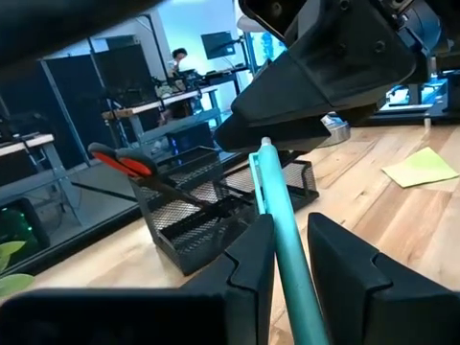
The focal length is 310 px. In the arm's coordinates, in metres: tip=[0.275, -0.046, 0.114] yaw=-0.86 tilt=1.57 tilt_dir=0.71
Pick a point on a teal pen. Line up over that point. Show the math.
Teal pen: at (280, 218)
Spot straight below the gripper: (293, 229)
Offset right in the picture ≈ -0.003 m
Offset up in the picture ≈ -0.001 m
Picture right, in the arm's axes = (cos(yaw), sin(yaw)) = (cos(-0.86), sin(-0.86)) = (0.652, -0.758)
Picture up, in the arm's axes = (-sin(yaw), cos(yaw)) = (0.758, 0.652)
Move = offset right · picture right + offset up · picture up = -0.003 · (0.652, -0.758) + (-0.001) · (0.758, 0.652) = (-0.003, 0.002) m
Goal = tip + move = (0.275, -0.046) + (-0.003, 0.002) = (0.272, -0.044) m
Length of the move = √((-0.003)² + 0.002²) = 0.004 m
Already lined up (within 0.02 m)? 0.004 < 0.02, so yes
